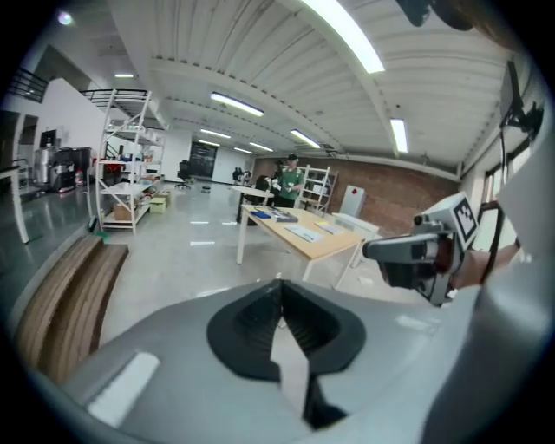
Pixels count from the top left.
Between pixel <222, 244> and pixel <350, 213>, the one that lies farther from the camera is pixel <350, 213>.
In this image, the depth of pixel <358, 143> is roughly 3.32 metres.
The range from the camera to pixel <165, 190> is 2.58 metres.
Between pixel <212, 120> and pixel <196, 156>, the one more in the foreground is pixel <212, 120>.
